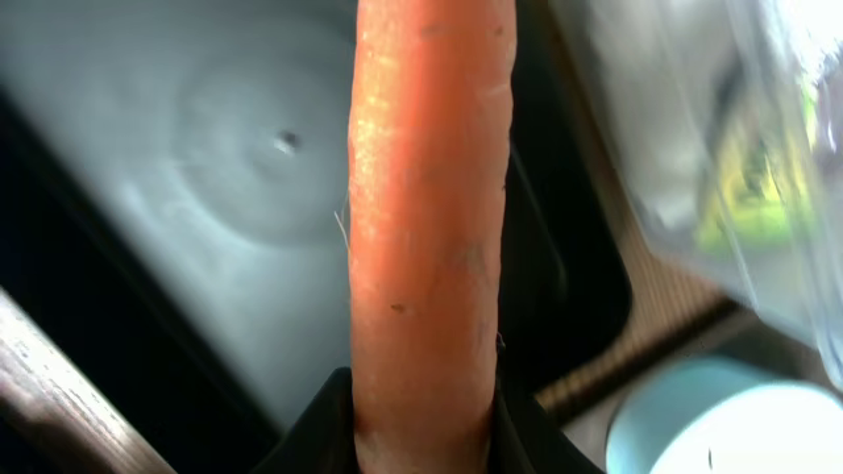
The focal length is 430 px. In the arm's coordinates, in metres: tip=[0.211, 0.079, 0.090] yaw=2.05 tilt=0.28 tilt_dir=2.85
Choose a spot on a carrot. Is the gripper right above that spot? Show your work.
Carrot: pixel (431, 103)
Going straight down, the gripper lands at: (420, 388)
Gap right in the picture ≈ -0.003 m
Gap up in the picture ≈ 0.060 m
Picture right, in the arm's axes = (cos(yaw), sin(yaw)) = (cos(2.05), sin(2.05)) = (-0.461, 0.887)
Picture up, in the arm's axes = (-sin(yaw), cos(yaw)) = (-0.887, -0.461)
Move = gap right × picture right + gap up × picture up = -0.003 × (-0.461, 0.887) + 0.060 × (-0.887, -0.461) = (-0.052, -0.030) m
Target = tip + move = (0.211, 0.079) + (-0.052, -0.030) = (0.159, 0.049) m
Length of the move = √((-0.052)² + (-0.030)²) = 0.060 m
Lined up (within 0.02 m)? 0.060 ≥ 0.02, so no
